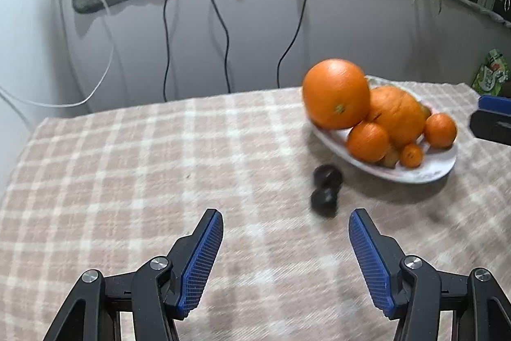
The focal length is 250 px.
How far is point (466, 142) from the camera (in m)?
0.299
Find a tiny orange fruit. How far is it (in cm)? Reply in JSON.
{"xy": [367, 143], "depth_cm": 20.1}
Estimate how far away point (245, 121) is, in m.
0.281
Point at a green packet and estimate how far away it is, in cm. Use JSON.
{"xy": [494, 71], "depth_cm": 62.4}
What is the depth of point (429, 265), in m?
0.068
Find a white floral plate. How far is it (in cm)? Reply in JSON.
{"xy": [437, 163], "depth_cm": 22.3}
